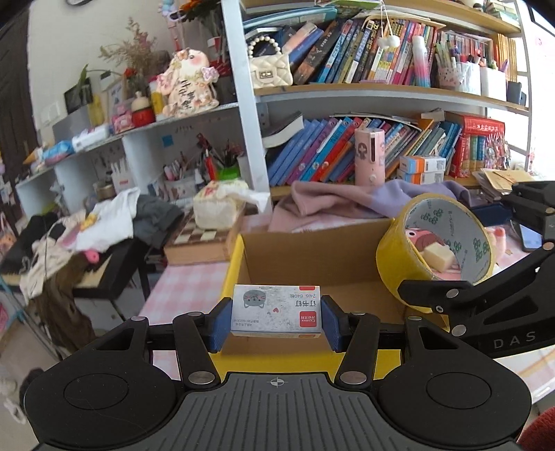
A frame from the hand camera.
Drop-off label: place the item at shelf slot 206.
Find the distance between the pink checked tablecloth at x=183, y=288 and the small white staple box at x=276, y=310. 0.373 m
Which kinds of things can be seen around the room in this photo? Books, shelves, an open box, a handbag, a cloth and pens
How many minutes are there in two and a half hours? There are 150 minutes in two and a half hours.
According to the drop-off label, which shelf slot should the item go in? The item should go in shelf slot 206.
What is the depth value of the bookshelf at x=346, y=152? Roughly 0.681 m.
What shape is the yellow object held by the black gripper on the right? It is a cylinder with a round end.
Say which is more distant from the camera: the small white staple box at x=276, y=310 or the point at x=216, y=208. The point at x=216, y=208, I'd say.
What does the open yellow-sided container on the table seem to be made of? Cardboard
